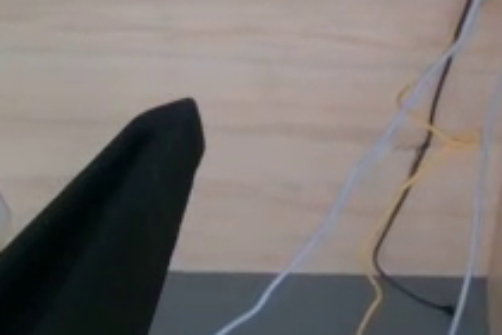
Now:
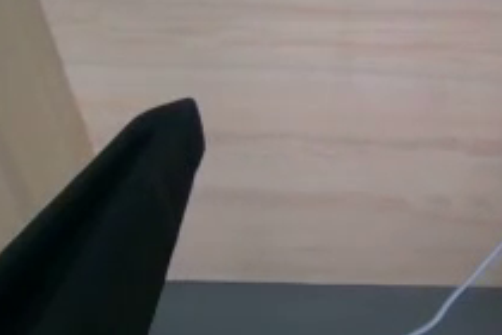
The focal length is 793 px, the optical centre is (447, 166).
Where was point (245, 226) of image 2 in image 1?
hidden
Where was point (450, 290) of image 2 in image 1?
[319, 278]
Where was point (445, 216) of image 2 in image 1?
[302, 203]
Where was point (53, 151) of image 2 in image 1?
out of view
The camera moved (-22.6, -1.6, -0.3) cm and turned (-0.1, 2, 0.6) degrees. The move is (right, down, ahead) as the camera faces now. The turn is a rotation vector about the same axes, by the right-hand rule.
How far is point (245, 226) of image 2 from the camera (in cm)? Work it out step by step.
Match in image 1: hidden, so can't triangulate
Depth ~ 105.9 cm
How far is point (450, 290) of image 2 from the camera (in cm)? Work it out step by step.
Match in image 1: (319, 278)
Lens distortion: small
With the camera's turn undone = (319, 278) rotated by (0.1, -2, -0.6) degrees = (292, 279)
Disparity in x = 292 - 450 = -158 px
Pixels from centre = 292 - 447 = -155 px
Depth = (focal length * move right - pixels from centre * move ahead) / disparity = (793 * (-22.6) - (-155) * (-0.3)) / (-158) = (-17921.8 - 46.5) / (-158) = -17968.3 / (-158) = 113.7 cm
